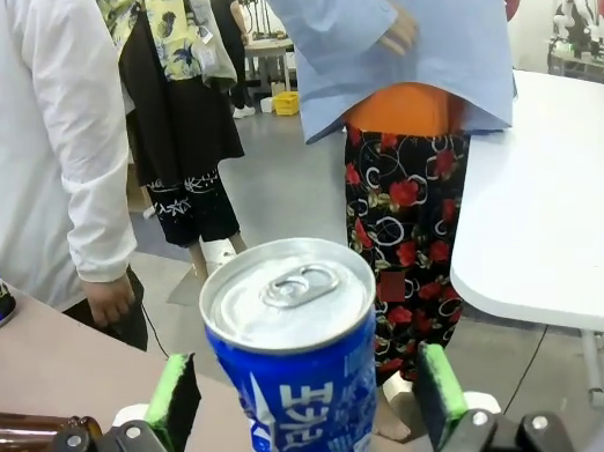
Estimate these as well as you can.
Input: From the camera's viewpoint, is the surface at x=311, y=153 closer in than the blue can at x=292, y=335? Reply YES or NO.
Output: NO
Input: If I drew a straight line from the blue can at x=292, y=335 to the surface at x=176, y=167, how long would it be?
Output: 140.7 cm
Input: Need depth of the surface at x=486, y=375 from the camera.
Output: 121.2 cm
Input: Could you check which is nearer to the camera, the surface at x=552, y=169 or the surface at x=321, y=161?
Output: The surface at x=552, y=169
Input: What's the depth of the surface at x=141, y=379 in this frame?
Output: 25.1 cm
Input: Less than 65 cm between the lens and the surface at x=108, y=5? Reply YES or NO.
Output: NO
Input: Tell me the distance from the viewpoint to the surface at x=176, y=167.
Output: 142.2 cm
